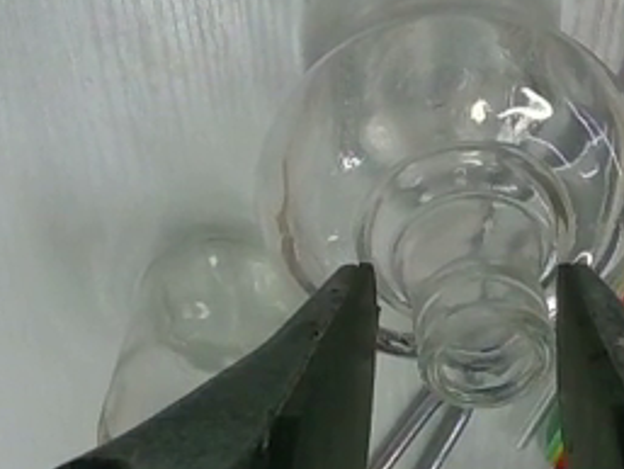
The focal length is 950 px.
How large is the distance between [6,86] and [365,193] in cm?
9.9

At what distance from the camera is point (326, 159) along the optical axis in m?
0.173

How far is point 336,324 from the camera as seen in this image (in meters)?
0.114

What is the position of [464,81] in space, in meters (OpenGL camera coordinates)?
(0.028, 0.028, -0.169)

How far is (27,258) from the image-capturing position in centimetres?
25.2

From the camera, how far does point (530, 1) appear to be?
0.675 ft

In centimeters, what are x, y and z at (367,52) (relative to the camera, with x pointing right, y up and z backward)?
(1.1, 3.4, -17.7)

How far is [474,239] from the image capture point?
15.6 cm

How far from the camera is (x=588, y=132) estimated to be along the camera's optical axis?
0.543ft

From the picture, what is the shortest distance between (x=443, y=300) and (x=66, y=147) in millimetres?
119

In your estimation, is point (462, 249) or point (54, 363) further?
point (54, 363)

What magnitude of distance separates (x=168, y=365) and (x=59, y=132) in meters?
0.070

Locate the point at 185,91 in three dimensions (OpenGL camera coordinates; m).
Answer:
(-0.028, 0.033, -0.223)

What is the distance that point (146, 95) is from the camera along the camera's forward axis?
0.224 meters

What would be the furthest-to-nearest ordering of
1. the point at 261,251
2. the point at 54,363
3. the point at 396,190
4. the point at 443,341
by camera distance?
1. the point at 54,363
2. the point at 261,251
3. the point at 396,190
4. the point at 443,341

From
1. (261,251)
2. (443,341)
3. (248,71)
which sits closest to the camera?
(443,341)

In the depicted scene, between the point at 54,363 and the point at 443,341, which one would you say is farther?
the point at 54,363

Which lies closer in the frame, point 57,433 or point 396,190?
point 396,190

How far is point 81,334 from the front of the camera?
266mm

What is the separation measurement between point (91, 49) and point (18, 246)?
0.192ft

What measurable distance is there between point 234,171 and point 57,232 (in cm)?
4.7

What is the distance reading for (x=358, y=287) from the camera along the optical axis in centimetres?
12.9
